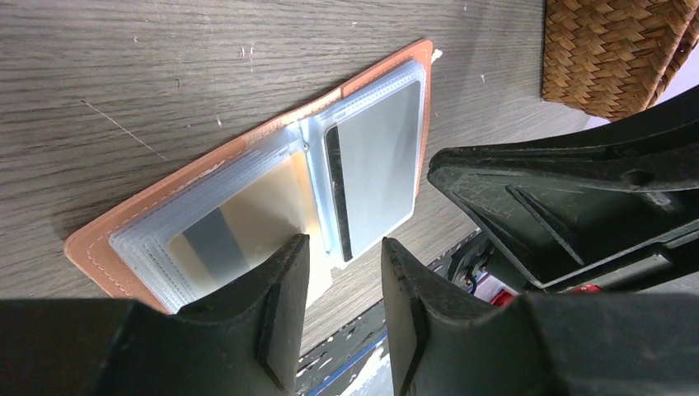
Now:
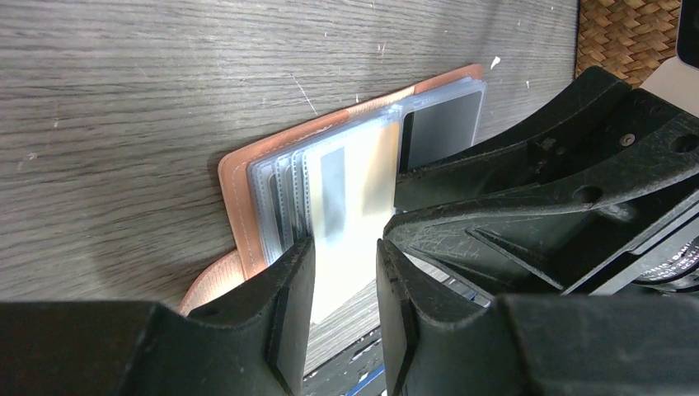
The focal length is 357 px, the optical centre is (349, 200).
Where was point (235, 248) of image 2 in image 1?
hidden
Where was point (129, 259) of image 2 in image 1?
out of view
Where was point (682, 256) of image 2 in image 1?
hidden
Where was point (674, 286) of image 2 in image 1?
hidden
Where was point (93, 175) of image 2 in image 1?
out of view
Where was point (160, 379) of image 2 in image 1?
on the gripper
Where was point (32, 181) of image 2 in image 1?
out of view
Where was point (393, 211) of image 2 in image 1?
hidden
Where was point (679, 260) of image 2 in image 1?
hidden
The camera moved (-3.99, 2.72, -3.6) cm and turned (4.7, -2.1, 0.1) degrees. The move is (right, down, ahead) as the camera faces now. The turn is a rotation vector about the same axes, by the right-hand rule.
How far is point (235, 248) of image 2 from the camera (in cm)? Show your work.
Match in image 1: hidden, so can't triangulate
Depth by eye ≈ 14.0 cm
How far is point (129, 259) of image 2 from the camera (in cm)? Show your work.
Match in image 1: out of view, so can't triangulate
Depth by eye ≈ 11.2 cm
